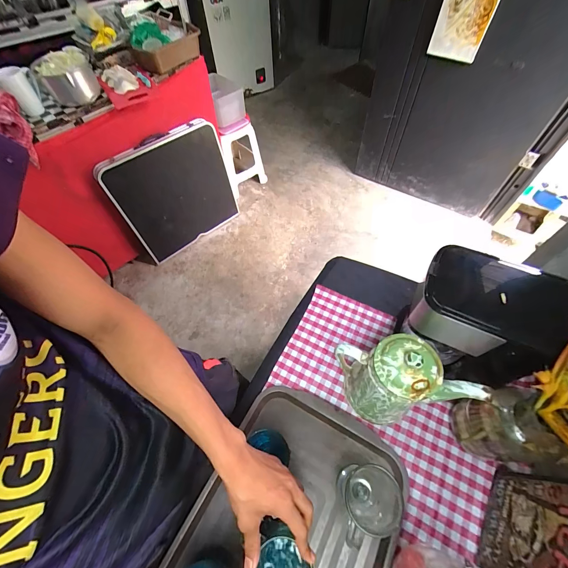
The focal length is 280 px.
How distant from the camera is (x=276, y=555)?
0.402 metres

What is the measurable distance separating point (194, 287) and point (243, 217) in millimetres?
511

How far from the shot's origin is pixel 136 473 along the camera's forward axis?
1.073 ft

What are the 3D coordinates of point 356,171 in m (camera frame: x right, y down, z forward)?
(0.490, -0.768, 1.883)

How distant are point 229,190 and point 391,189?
102.1 cm

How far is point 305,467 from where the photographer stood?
1.714 feet

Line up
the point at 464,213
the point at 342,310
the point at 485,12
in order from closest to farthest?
1. the point at 342,310
2. the point at 485,12
3. the point at 464,213

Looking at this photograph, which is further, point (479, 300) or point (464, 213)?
point (464, 213)

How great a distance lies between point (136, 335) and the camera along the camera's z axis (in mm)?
320

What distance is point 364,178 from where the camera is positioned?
1804 mm

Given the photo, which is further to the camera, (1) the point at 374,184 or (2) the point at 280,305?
(1) the point at 374,184

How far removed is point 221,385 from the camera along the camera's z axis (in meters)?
0.527

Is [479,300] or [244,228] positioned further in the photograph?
[244,228]

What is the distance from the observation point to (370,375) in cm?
44.8

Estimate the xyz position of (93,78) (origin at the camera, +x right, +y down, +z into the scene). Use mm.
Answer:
(-614, -665, 881)

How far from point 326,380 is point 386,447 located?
0.508 feet

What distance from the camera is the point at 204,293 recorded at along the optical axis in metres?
1.444

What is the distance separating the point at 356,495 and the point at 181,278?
1293 millimetres

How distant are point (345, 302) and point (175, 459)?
1.520ft

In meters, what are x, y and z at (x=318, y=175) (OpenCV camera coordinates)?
(0.226, -0.704, 1.795)

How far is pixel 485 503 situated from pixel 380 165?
1812 mm

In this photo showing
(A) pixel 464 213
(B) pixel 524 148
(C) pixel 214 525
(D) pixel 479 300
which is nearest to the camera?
(D) pixel 479 300

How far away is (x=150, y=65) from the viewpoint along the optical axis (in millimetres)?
960
